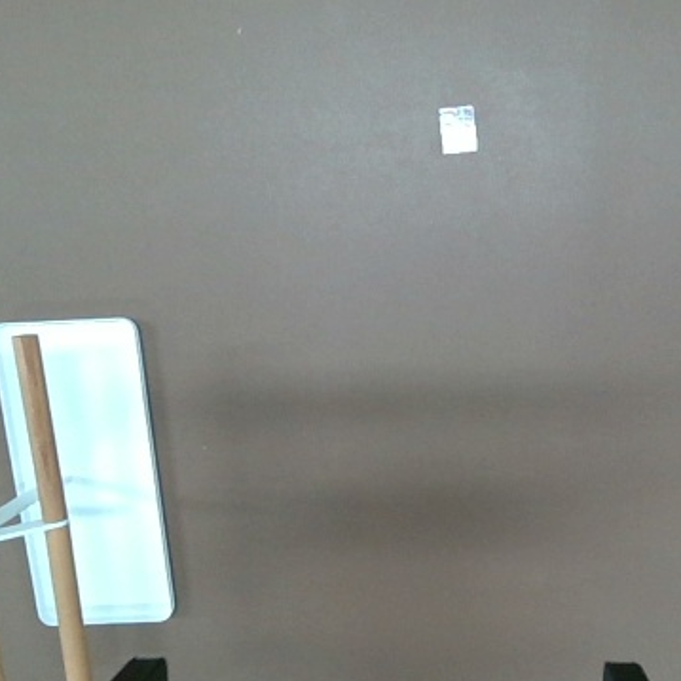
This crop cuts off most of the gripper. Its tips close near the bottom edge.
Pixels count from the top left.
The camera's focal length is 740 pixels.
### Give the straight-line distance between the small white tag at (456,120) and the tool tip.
42.9 centimeters

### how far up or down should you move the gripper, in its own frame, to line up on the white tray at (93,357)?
6.0 centimeters up

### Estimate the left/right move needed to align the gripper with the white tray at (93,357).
23.9 centimeters left

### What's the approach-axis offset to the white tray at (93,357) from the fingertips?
37.6 centimeters

